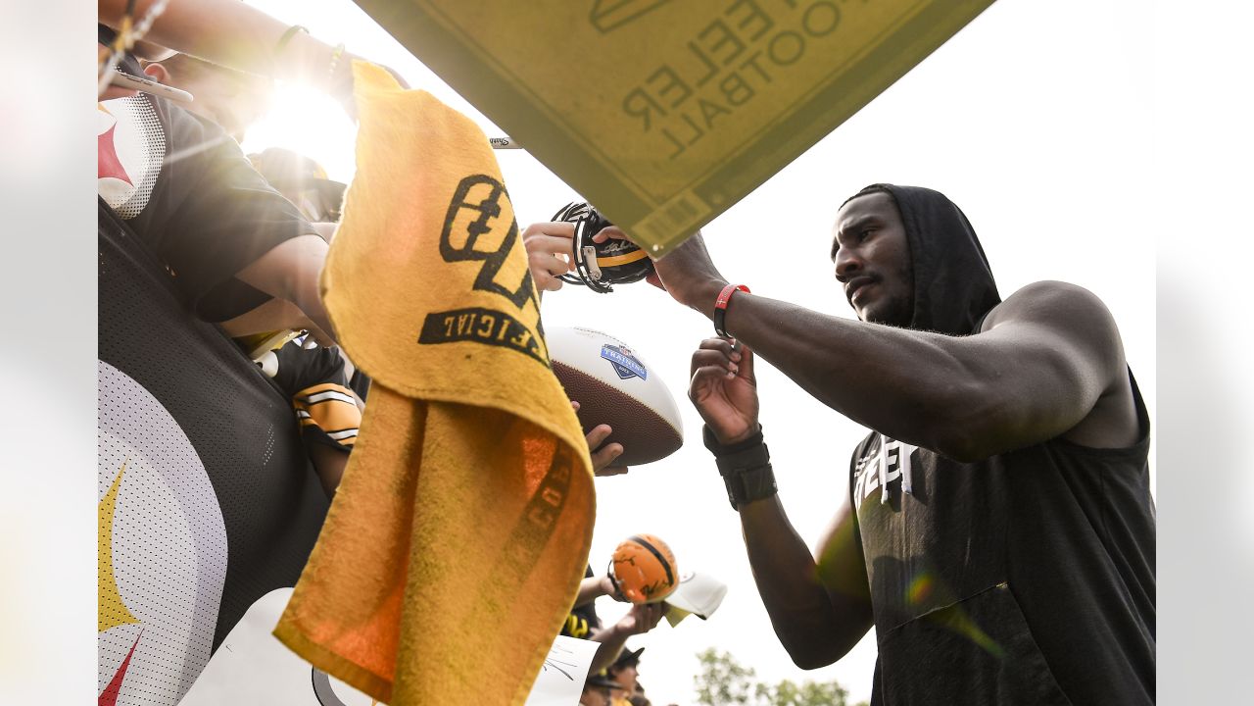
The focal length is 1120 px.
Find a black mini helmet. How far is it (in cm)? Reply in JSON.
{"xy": [601, 254], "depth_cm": 114.5}
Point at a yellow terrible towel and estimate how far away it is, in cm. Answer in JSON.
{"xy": [440, 429], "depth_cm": 84.7}
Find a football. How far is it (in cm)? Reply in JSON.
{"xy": [616, 393], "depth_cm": 141.8}
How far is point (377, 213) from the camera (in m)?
0.898
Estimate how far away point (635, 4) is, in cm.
75.8
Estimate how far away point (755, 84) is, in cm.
77.2
